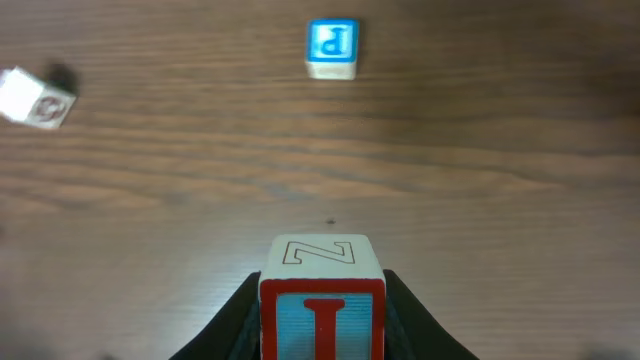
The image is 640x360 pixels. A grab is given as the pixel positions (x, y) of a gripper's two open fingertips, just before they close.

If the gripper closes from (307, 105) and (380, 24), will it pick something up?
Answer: Yes

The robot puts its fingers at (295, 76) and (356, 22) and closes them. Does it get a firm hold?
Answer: Yes

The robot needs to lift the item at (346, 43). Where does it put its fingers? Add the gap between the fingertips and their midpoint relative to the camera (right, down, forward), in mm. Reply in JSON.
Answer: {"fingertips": [[297, 56], [371, 56]], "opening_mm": 53, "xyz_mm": [12, -88, 234]}

